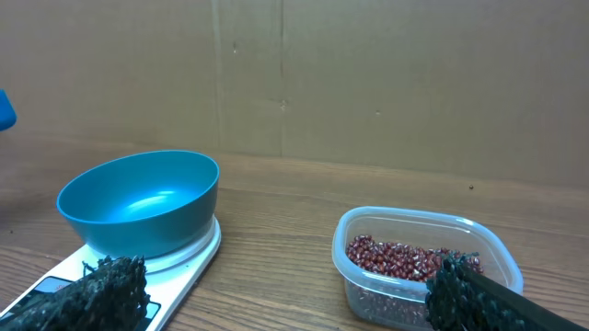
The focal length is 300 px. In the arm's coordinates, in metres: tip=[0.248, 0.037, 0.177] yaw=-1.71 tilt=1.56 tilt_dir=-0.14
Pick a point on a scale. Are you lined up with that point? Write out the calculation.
Scale: at (177, 269)
Where the gripper would land, going straight down: below the picture
Error right in the picture: about -0.123 m
Error up in the picture: about 0.171 m
Picture right, in the arm's axes = (cos(yaw), sin(yaw)) = (cos(-1.71), sin(-1.71)) = (-0.139, -0.990)
Picture up, in the arm's axes = (-sin(yaw), cos(yaw)) = (0.990, -0.139)
Move = error right * picture right + error up * picture up = -0.123 * (-0.139, -0.990) + 0.171 * (0.990, -0.139) = (0.186, 0.098) m
Goal = tip + move = (0.248, 0.037) + (0.186, 0.098) = (0.434, 0.135) m
Distance to move = sqrt(0.186^2 + 0.098^2) = 0.210 m
Lined up (within 0.02 m)? 0.210 >= 0.02, so no
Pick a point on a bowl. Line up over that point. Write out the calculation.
Bowl: at (135, 205)
Where the gripper would land, going straight down: below the picture
Error right in the picture: about -0.207 m
Error up in the picture: about 0.262 m
Picture right, in the arm's axes = (cos(yaw), sin(yaw)) = (cos(-1.71), sin(-1.71)) = (-0.139, -0.990)
Picture up, in the arm's axes = (-sin(yaw), cos(yaw)) = (0.990, -0.139)
Move = error right * picture right + error up * picture up = -0.207 * (-0.139, -0.990) + 0.262 * (0.990, -0.139) = (0.288, 0.169) m
Goal = tip + move = (0.248, 0.037) + (0.288, 0.169) = (0.536, 0.206) m
Distance to move = sqrt(0.288^2 + 0.169^2) = 0.334 m
Already lined up (within 0.02 m)? 0.334 >= 0.02, so no
